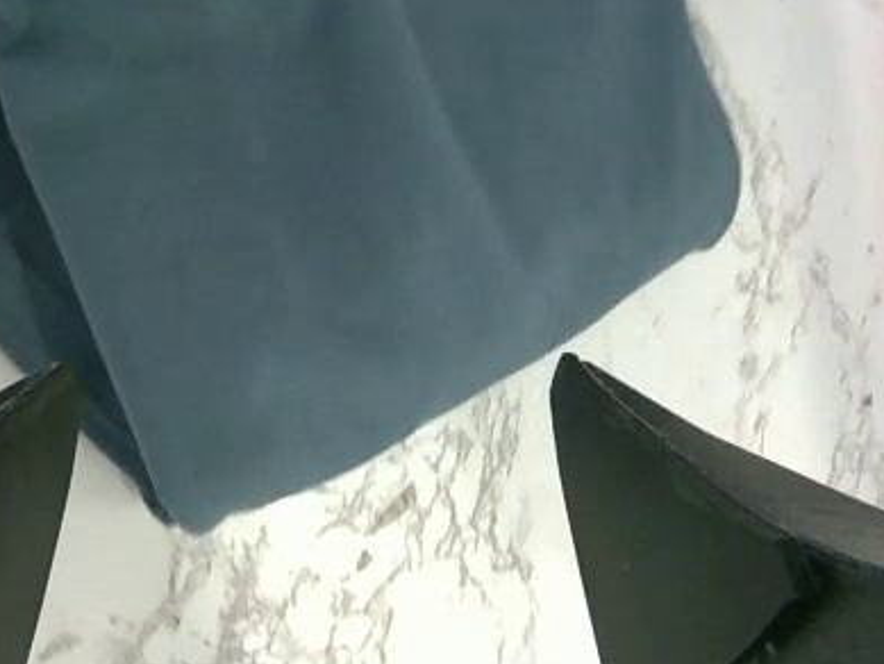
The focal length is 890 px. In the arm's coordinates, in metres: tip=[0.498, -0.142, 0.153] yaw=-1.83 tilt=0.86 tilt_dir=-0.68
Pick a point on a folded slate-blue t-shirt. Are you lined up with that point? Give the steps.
Folded slate-blue t-shirt: at (330, 92)
Going straight down, the gripper lands at: (159, 305)
Gap right in the picture: about 0.050 m
Gap up in the picture: about 0.058 m
Picture right, in the arm's axes = (cos(yaw), sin(yaw)) = (cos(-1.83), sin(-1.83)) = (-0.256, -0.967)
Picture up, in the arm's axes = (-sin(yaw), cos(yaw)) = (0.967, -0.256)
Move = gap right * picture right + gap up * picture up = 0.050 * (-0.256, -0.967) + 0.058 * (0.967, -0.256) = (0.043, -0.063) m
Target = tip + move = (0.498, -0.142) + (0.043, -0.063) = (0.541, -0.205) m
Distance to move = sqrt(0.043^2 + (-0.063)^2) = 0.076 m
Lined up (within 0.02 m)? 0.076 >= 0.02, so no
